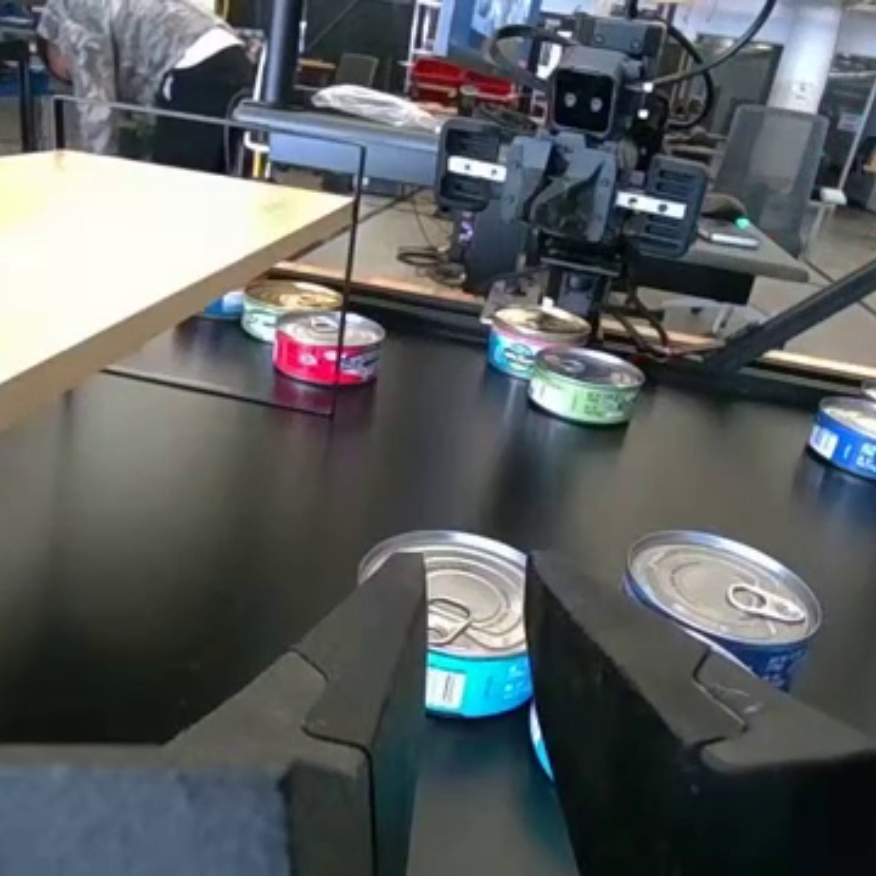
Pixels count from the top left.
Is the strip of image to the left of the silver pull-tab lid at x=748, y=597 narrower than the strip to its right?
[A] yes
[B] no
B

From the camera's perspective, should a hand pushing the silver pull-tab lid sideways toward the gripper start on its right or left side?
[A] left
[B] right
B

